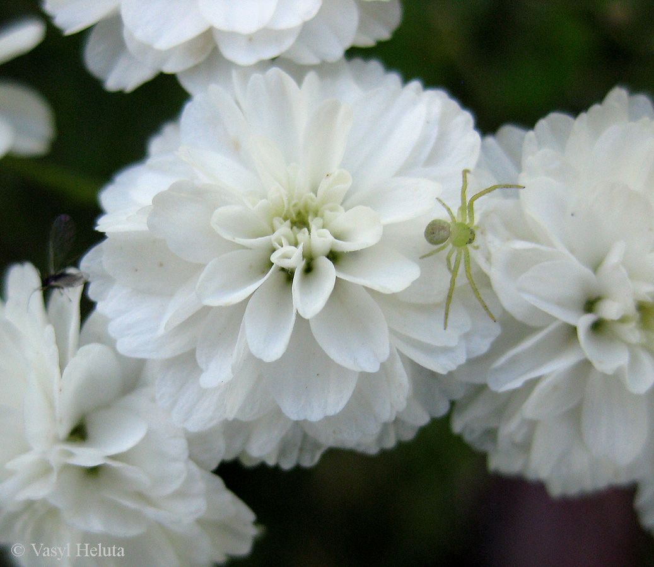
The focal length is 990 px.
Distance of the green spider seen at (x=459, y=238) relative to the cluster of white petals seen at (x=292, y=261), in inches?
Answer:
0.3 inches
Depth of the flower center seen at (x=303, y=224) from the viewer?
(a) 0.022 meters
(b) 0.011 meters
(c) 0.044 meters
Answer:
(c)
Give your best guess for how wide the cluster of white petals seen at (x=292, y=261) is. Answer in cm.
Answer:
1.7 centimeters
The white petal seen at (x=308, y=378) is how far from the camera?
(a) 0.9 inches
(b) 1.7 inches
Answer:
(b)
